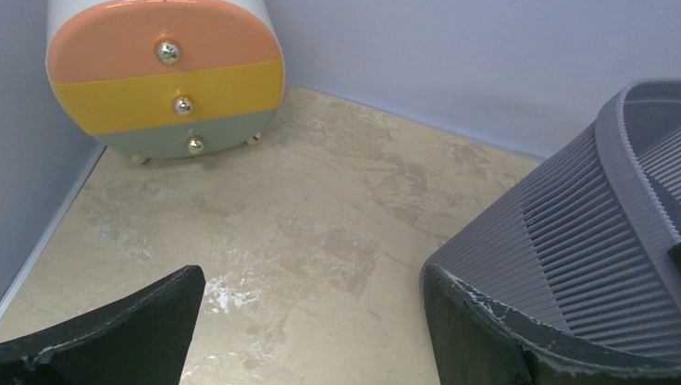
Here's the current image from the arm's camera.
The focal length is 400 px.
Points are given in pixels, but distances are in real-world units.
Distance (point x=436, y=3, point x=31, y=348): 52 centimetres.
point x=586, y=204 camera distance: 26 centimetres.
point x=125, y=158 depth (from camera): 54 centimetres.
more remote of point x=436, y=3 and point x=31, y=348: Point x=436, y=3.
